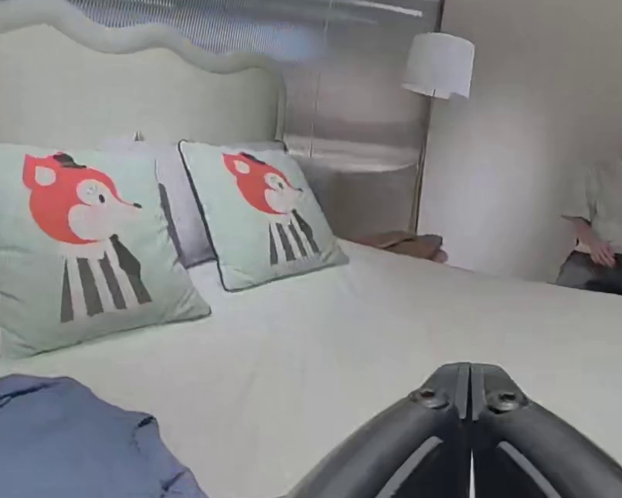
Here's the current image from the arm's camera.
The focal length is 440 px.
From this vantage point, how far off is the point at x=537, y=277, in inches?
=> 101.9 in
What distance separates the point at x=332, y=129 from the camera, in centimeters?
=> 210.1 cm
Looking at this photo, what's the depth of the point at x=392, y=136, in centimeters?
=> 252.0 cm
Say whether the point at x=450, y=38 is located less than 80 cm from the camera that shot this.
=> no
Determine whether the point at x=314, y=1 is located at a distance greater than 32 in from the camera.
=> yes
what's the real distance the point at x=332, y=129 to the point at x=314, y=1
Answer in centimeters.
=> 61.3 cm
